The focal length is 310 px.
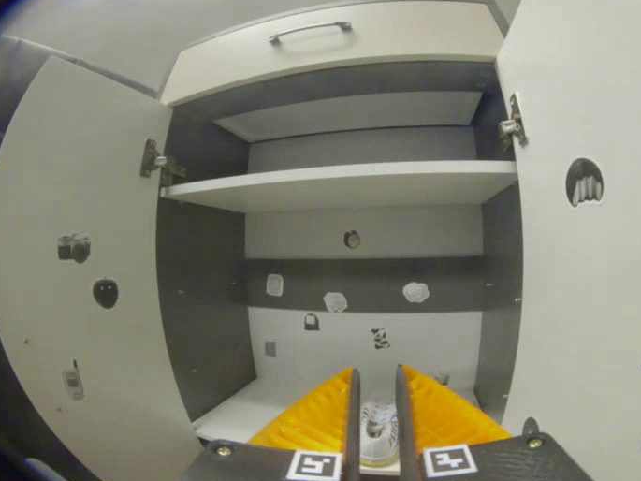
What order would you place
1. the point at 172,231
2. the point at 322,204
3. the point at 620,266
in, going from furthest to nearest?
1. the point at 322,204
2. the point at 172,231
3. the point at 620,266

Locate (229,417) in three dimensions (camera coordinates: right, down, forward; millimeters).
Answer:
(-188, 372, 456)

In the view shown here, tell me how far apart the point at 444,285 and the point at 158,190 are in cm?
53.0

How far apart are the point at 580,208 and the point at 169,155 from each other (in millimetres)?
519

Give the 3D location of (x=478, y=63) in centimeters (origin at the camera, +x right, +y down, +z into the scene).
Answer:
(18.4, -25.6, 27.3)

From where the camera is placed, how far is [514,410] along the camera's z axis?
0.745ft

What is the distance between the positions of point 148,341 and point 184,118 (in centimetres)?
40.5

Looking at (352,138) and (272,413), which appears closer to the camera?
(272,413)

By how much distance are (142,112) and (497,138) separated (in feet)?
1.70

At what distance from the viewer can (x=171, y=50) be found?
678 millimetres

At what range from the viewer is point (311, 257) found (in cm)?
61.1

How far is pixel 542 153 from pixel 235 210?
55.3 centimetres

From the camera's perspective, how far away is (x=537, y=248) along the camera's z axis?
0.721 feet

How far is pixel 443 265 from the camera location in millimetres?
524

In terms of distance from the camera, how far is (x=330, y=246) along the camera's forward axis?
23.61 inches

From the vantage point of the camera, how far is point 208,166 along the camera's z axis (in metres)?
0.53

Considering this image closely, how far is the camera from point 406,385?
0.12 metres

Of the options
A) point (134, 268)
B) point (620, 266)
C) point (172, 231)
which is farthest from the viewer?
point (172, 231)

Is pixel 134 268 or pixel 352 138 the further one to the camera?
pixel 352 138

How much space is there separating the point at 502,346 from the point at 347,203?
0.37 m

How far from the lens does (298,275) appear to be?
616 millimetres

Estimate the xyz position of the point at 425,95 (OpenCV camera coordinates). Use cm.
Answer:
(15.8, -26.7, 40.8)
